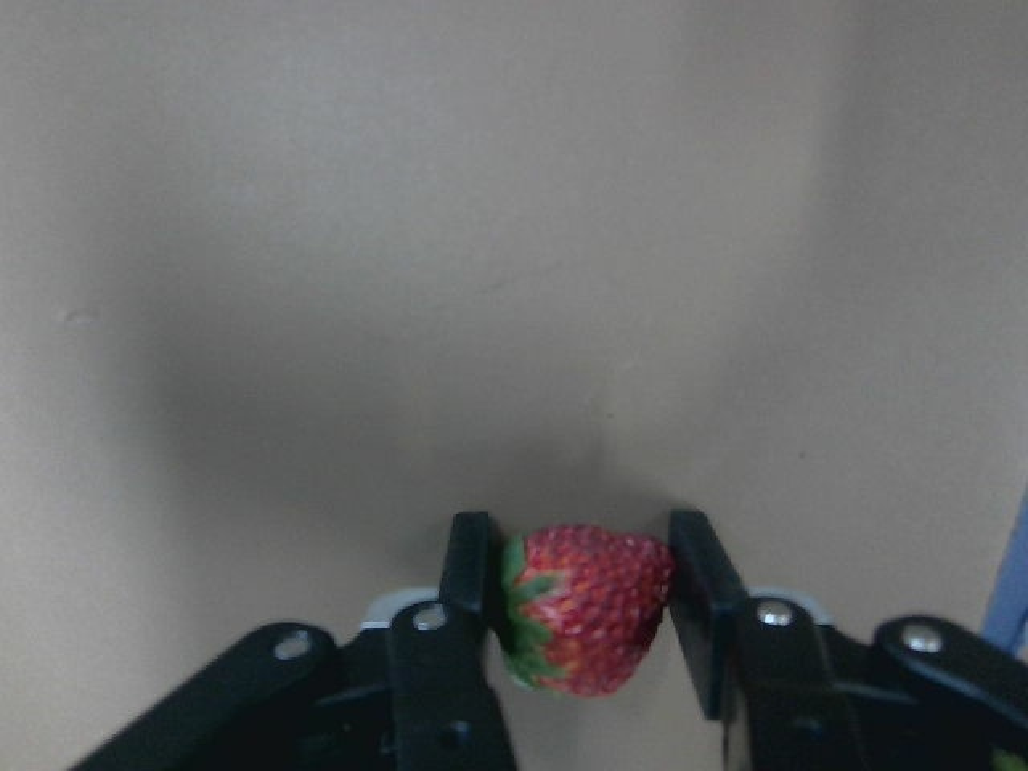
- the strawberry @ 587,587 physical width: 1 inch
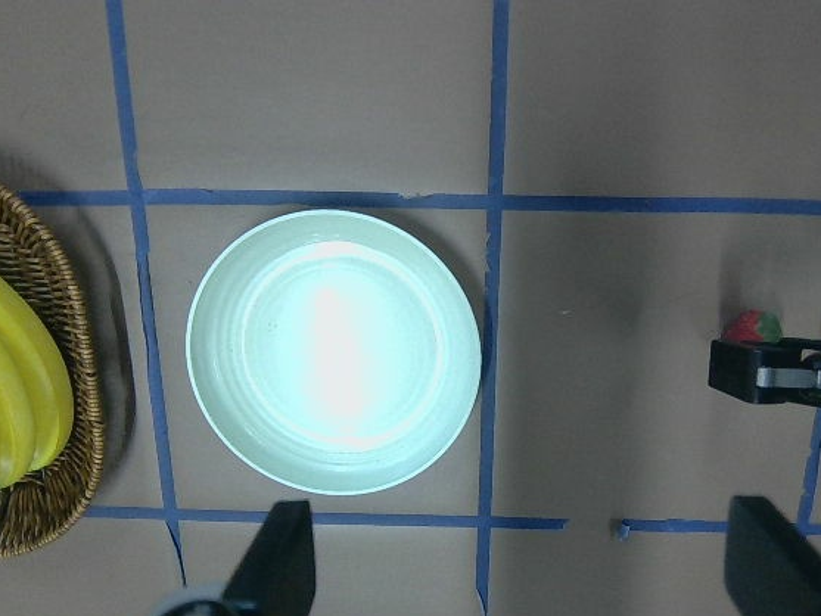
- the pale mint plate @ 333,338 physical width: 8 inches
